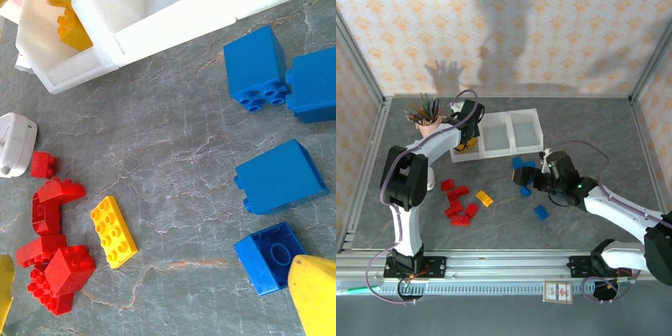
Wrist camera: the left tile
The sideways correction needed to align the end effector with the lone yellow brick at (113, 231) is 36 mm to the left.
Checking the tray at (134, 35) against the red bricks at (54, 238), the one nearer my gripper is the tray.
